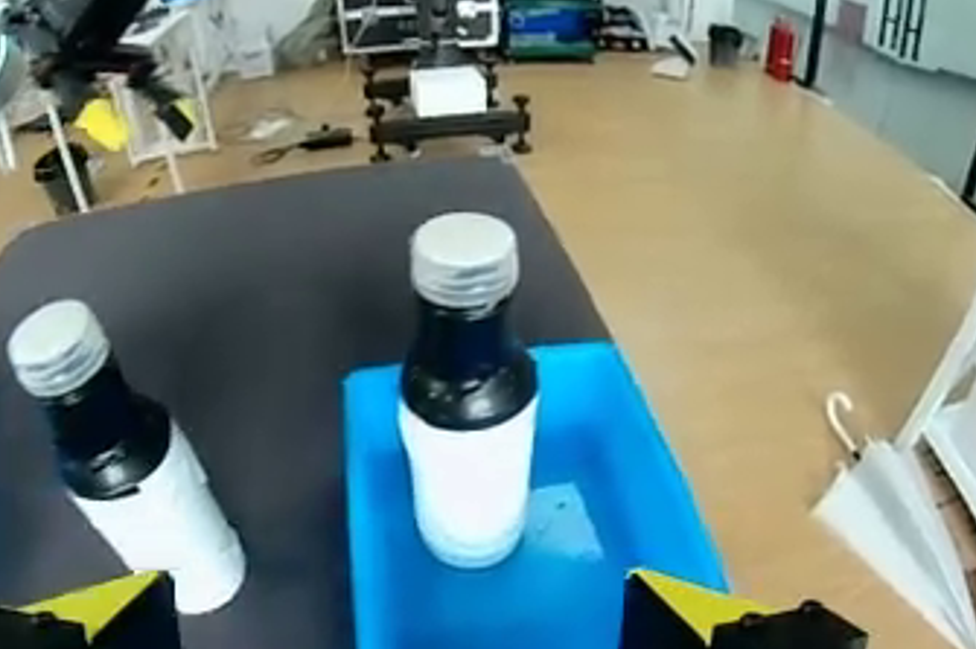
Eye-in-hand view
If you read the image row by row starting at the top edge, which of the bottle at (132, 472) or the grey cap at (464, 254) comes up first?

the grey cap

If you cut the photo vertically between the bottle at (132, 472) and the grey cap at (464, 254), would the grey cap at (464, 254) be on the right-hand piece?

yes

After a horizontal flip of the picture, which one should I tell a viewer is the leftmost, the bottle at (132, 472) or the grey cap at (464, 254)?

the grey cap

